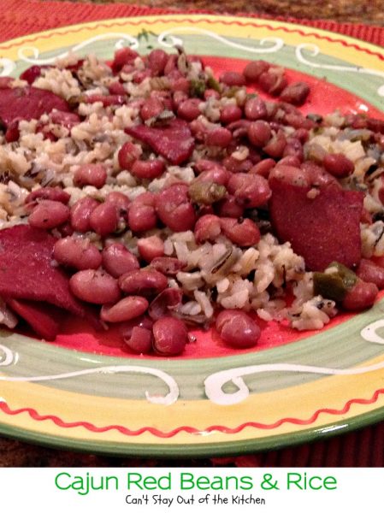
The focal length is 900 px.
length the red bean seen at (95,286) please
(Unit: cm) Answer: Roughly 1.5 centimeters
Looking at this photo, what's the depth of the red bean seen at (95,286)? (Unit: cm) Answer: Roughly 25.2 centimeters
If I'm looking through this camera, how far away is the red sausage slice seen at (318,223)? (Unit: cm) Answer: Roughly 27.2 centimeters
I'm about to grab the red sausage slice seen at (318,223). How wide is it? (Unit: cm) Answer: Roughly 2.3 centimeters
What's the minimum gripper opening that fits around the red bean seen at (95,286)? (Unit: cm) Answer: Roughly 0.9 centimeters
